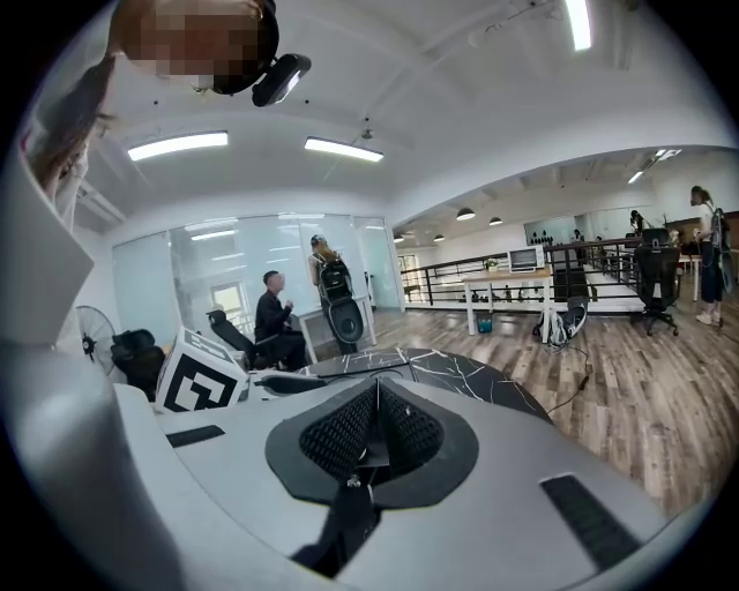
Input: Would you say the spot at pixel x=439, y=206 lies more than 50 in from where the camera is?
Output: yep
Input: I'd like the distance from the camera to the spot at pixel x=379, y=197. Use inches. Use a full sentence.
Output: Looking through the camera, the spot at pixel x=379, y=197 is about 151.1 in away.
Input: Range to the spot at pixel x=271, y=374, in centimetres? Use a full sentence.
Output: The spot at pixel x=271, y=374 lies at roughly 20.6 cm from the camera.
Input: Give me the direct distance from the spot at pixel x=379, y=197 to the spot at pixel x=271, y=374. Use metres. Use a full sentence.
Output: The direct distance between the spot at pixel x=379, y=197 and the spot at pixel x=271, y=374 works out to 4.361 m.
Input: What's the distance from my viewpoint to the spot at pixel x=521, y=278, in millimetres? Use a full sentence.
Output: The estimated depth of the spot at pixel x=521, y=278 from the camera is 1528 mm.
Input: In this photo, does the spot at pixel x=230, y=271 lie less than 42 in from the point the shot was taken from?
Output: nope
